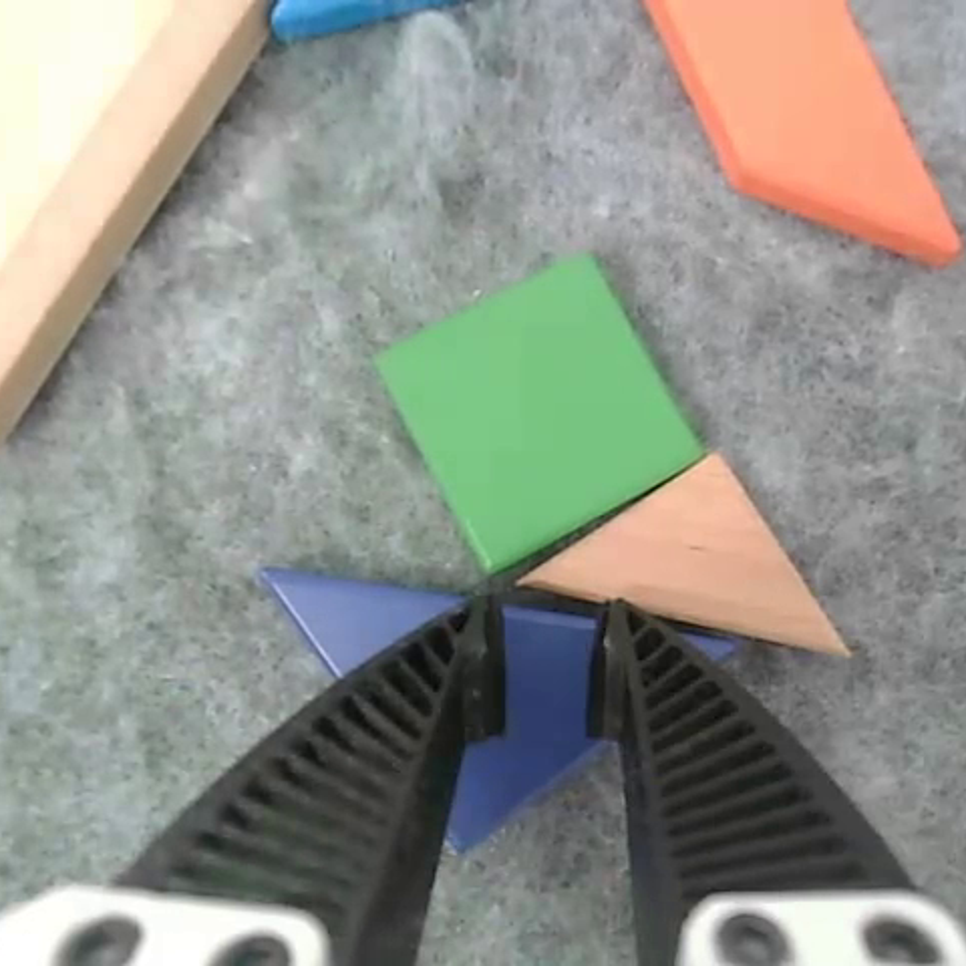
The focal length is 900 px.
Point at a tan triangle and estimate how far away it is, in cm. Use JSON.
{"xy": [687, 566], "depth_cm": 13.0}
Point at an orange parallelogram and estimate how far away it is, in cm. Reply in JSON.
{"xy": [797, 109], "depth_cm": 13.8}
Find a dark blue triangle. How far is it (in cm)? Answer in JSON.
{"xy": [522, 733], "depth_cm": 12.9}
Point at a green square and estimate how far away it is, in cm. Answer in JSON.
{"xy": [538, 405], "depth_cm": 13.1}
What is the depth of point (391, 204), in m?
0.141
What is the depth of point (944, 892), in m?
0.137
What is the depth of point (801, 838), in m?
0.085
